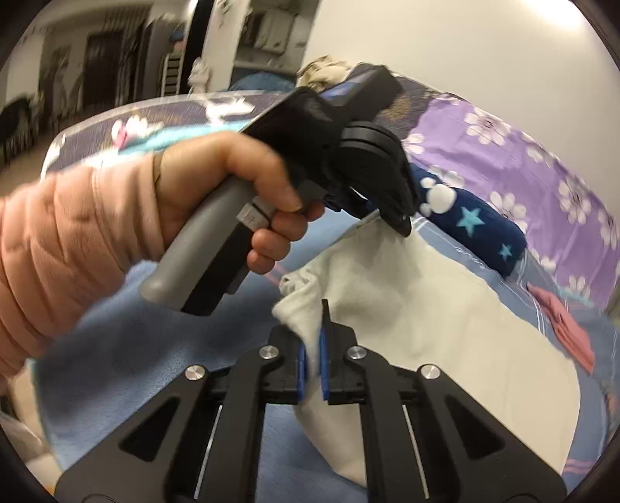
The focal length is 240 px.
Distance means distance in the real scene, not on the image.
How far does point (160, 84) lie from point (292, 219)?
4.463m

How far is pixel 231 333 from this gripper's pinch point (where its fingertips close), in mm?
69

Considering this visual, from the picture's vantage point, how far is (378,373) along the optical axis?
0.067m

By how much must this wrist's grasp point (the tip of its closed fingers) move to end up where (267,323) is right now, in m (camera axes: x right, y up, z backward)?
(-0.033, -0.022, -0.041)

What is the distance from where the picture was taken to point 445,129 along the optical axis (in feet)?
2.938

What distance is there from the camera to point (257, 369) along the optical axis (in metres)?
0.071

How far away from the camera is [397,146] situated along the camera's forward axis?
11.0cm

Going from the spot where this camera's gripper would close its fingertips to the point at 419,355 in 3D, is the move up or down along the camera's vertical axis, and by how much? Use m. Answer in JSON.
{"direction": "down", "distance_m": 0.051}

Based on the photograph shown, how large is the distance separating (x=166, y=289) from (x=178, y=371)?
70mm

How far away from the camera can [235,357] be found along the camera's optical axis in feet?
0.465

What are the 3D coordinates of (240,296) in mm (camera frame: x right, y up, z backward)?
(-56, -41, -184)

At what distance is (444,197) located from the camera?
398mm

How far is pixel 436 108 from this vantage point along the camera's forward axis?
36.25 inches

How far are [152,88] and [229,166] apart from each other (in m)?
4.464

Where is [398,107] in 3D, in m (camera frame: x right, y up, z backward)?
(0.448, 0.704, -1.004)

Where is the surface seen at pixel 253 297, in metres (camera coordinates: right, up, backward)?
(-0.046, -0.042, -0.186)

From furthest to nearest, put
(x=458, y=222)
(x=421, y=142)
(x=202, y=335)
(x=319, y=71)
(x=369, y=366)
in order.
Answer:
(x=319, y=71)
(x=421, y=142)
(x=458, y=222)
(x=202, y=335)
(x=369, y=366)

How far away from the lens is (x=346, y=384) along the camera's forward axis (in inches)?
2.71

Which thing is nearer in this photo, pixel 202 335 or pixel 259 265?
pixel 259 265

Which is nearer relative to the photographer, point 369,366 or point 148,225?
point 369,366

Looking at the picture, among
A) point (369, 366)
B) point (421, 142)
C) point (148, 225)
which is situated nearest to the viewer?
point (369, 366)

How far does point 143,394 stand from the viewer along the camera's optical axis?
100 millimetres

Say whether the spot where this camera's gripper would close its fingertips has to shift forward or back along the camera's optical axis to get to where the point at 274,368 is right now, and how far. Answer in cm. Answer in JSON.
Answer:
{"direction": "back", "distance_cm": 5.3}

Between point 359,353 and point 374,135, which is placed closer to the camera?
point 359,353

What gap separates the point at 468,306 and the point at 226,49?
128.87 inches

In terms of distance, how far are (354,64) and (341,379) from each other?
5.364ft
